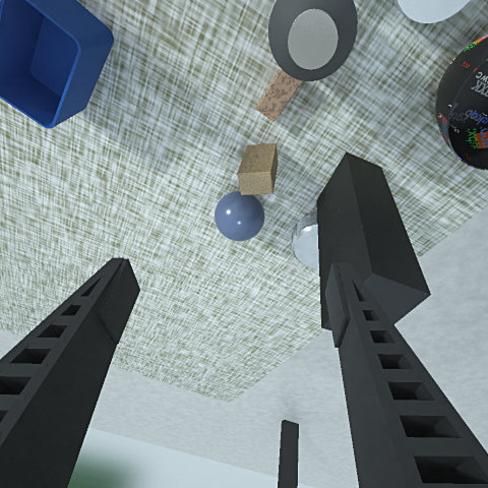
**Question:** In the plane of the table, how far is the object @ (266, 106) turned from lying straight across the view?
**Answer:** around 58°

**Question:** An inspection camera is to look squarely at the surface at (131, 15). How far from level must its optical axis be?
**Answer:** around 90°

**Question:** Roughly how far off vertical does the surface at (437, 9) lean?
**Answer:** around 90°

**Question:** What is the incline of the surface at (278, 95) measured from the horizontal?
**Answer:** around 0°

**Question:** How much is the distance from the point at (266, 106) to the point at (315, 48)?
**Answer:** around 0.142 meters

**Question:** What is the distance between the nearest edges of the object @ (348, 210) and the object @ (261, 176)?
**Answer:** around 0.068 meters

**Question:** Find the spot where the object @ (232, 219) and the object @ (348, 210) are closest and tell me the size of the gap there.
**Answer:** around 0.068 meters

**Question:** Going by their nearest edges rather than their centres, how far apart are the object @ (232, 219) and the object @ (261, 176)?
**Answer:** around 0.025 meters

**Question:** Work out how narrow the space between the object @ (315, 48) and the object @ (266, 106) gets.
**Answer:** around 0.007 meters

